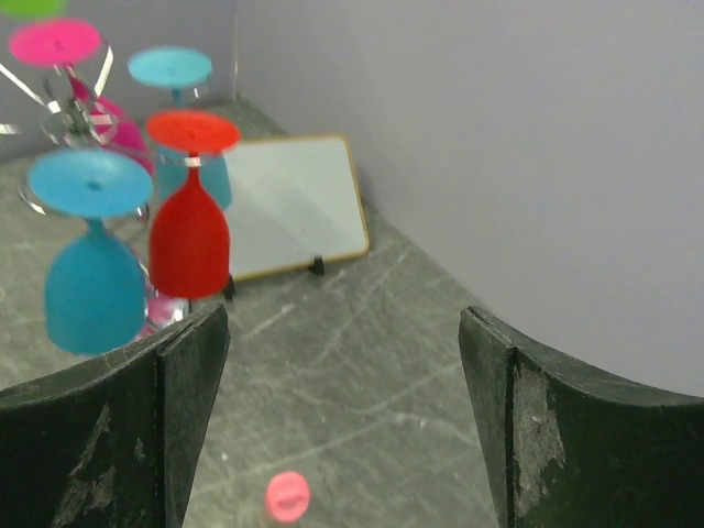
Comparing how far the point at (72, 299) and the point at (369, 30) are from the camera, the farther is the point at (369, 30).
For the point at (564, 224) versus the point at (471, 365), closer to the camera is the point at (471, 365).
Of the point at (377, 328) and the point at (358, 454), the one with the larger depth is the point at (377, 328).
From where the picture was taken, the point at (421, 443) is about 59 centimeters away.
The real-world distance between the point at (377, 328) and the point at (421, 443) is approximately 18 centimeters.
